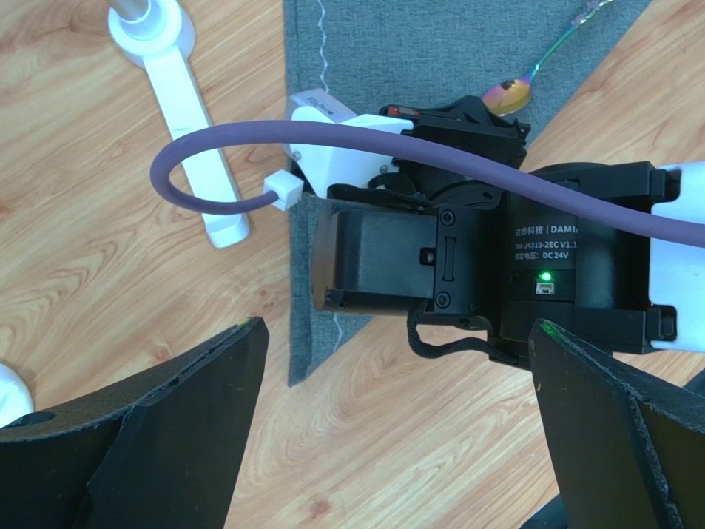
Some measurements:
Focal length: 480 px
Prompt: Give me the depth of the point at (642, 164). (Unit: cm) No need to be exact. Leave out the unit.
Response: 16

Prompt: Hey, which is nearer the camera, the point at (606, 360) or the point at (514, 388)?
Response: point at (606, 360)

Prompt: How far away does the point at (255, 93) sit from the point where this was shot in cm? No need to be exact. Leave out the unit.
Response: 41

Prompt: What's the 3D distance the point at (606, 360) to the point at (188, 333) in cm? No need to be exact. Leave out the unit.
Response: 35

